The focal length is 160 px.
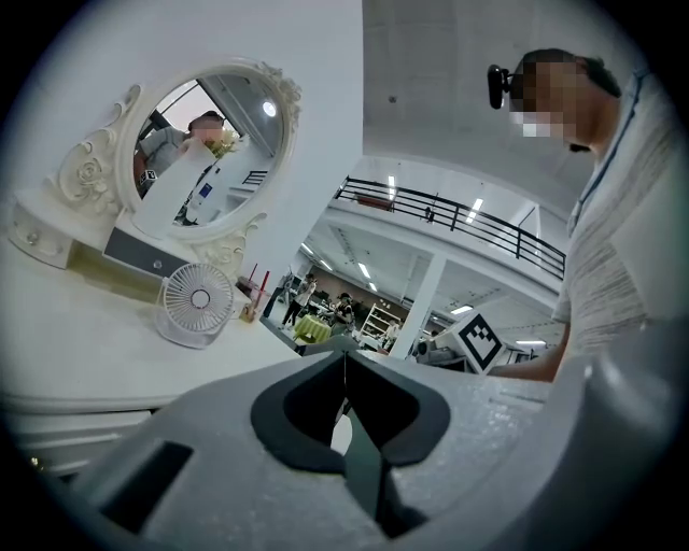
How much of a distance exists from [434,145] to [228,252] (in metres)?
4.75

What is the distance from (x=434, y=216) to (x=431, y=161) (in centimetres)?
171.8

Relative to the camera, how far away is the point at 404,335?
226.2cm

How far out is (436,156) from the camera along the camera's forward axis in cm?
321.6

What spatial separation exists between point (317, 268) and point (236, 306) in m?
4.71

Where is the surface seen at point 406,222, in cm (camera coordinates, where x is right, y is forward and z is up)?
(115.2, 287.1, 96.0)

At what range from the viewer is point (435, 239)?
8.704 ft

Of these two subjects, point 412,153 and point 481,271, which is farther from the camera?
point 412,153

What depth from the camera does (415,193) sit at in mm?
3339

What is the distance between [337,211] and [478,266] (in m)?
2.99

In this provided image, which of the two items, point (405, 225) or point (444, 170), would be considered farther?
point (444, 170)

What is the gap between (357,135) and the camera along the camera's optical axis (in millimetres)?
920

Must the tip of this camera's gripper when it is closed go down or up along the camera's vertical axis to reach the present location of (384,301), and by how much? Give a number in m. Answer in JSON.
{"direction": "down", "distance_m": 0.852}

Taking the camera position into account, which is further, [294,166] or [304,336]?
[304,336]

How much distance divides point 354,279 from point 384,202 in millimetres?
2596

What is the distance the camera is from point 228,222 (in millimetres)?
493

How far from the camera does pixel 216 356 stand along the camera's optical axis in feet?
0.97

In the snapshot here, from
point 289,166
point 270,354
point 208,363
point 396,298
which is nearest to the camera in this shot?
point 208,363

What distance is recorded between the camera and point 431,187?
3.62 meters

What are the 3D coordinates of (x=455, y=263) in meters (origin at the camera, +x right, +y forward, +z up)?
(1.884, 2.449, 0.171)

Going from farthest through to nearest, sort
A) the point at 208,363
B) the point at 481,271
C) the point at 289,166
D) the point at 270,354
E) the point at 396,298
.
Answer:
1. the point at 396,298
2. the point at 481,271
3. the point at 289,166
4. the point at 270,354
5. the point at 208,363

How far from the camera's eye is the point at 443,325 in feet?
14.72

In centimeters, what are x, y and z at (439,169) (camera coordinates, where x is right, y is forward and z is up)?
(241.7, 338.9, 265.4)

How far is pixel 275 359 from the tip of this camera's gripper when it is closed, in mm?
463

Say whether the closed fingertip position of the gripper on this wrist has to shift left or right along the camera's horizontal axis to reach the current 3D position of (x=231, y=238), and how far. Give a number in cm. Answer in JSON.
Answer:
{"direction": "left", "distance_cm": 42.5}

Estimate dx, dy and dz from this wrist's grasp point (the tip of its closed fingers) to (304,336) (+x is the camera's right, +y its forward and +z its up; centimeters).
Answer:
(-84.0, 302.1, -123.6)

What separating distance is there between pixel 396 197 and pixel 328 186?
10.126 ft
